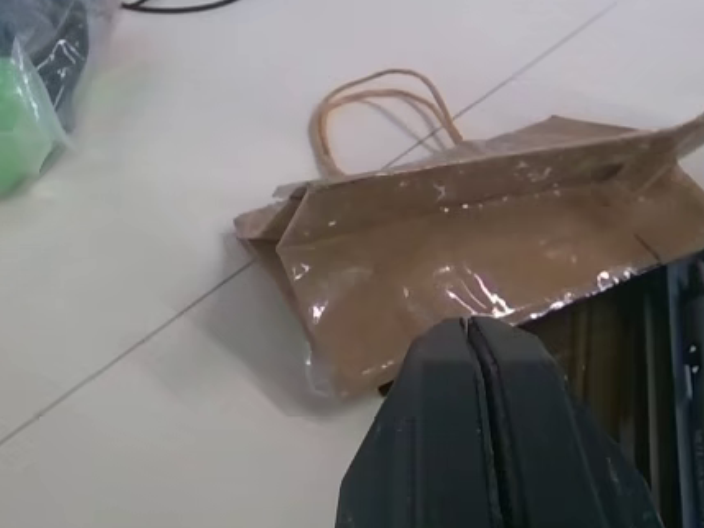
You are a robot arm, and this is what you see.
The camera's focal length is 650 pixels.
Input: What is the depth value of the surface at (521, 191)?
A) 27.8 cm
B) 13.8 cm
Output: A
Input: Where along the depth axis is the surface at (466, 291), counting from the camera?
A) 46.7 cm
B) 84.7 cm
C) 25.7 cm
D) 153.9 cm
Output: C
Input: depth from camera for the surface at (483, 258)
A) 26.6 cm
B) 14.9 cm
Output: A
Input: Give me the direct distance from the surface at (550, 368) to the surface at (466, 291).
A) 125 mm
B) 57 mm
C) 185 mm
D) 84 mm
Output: C
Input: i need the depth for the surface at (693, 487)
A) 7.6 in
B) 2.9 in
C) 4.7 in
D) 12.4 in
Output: A
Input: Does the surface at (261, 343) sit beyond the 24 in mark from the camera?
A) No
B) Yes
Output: A
